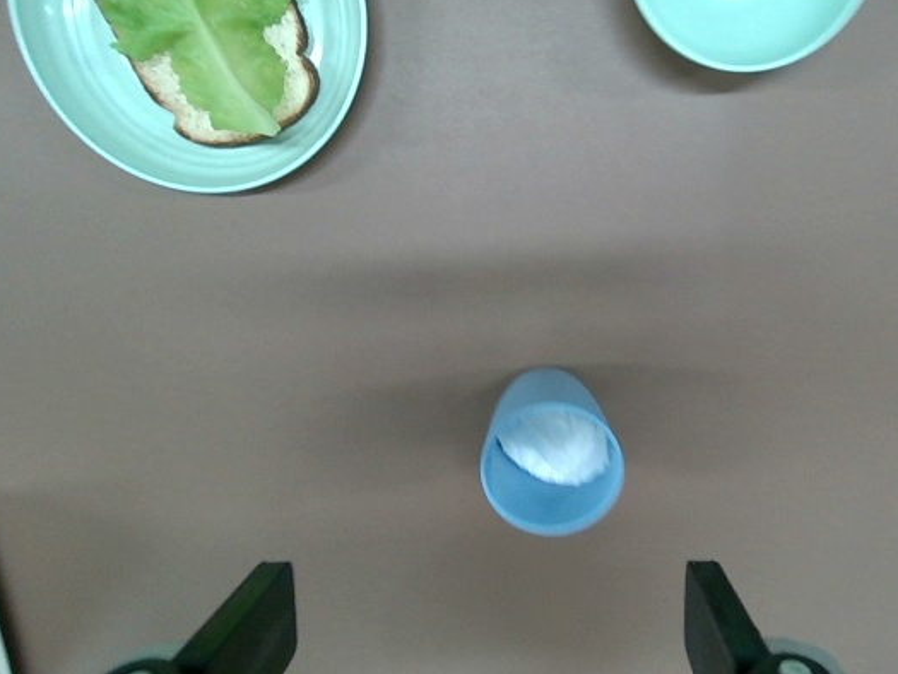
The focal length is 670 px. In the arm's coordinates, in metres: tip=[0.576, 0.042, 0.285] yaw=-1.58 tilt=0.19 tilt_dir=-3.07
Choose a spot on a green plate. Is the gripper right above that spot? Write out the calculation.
Green plate: pixel (86, 79)
Where the gripper would land: (511, 297)
Error right in the picture ≈ -0.253 m
Error up in the picture ≈ 0.144 m
Picture right, in the arm's axes = (cos(yaw), sin(yaw)) = (cos(-1.58), sin(-1.58)) = (-0.009, -1.000)
Picture up, in the arm's axes = (-sin(yaw), cos(yaw)) = (1.000, -0.009)
Move = error right · picture right + error up · picture up = -0.253 · (-0.009, -1.000) + 0.144 · (1.000, -0.009) = (0.146, 0.252) m
Target = tip + move = (0.576, 0.042) + (0.146, 0.252) = (0.722, 0.294) m
Distance to move = √(0.146² + 0.252²) = 0.291 m
Lined up (within 0.02 m)? 0.291 ≥ 0.02, so no
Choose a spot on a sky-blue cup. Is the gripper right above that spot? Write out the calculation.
Sky-blue cup: pixel (541, 507)
Where the gripper would land: (511, 297)
Error right in the picture ≈ 0.016 m
Error up in the picture ≈ -0.113 m
Picture right, in the arm's axes = (cos(yaw), sin(yaw)) = (cos(-1.58), sin(-1.58)) = (-0.009, -1.000)
Picture up, in the arm's axes = (-sin(yaw), cos(yaw)) = (1.000, -0.009)
Move = error right · picture right + error up · picture up = 0.016 · (-0.009, -1.000) + (-0.113) · (1.000, -0.009) = (-0.113, -0.015) m
Target = tip + move = (0.576, 0.042) + (-0.113, -0.015) = (0.463, 0.027) m
Distance to move = √((-0.113)² + (-0.015)²) = 0.114 m
Lined up (within 0.02 m)? 0.114 ≥ 0.02, so no
